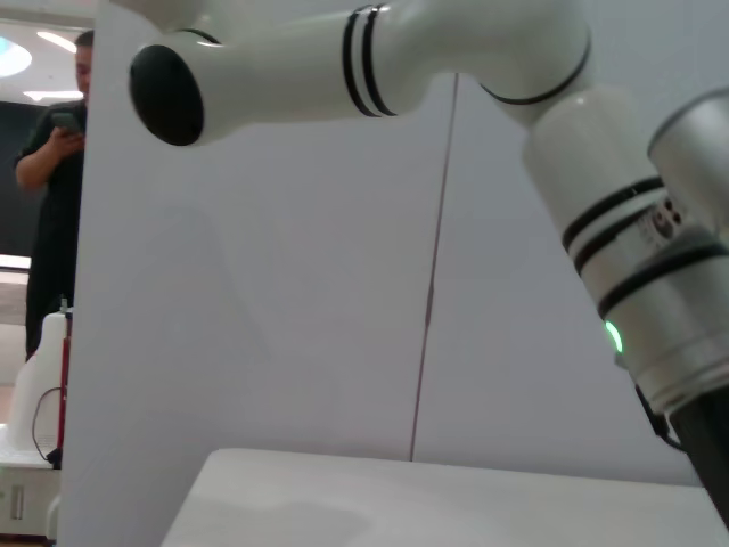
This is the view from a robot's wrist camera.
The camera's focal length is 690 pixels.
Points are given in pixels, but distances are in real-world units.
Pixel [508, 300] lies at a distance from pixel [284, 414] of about 10.8 inches.
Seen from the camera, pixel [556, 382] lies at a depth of 30.3 inches.
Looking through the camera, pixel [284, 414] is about 29.2 inches away.
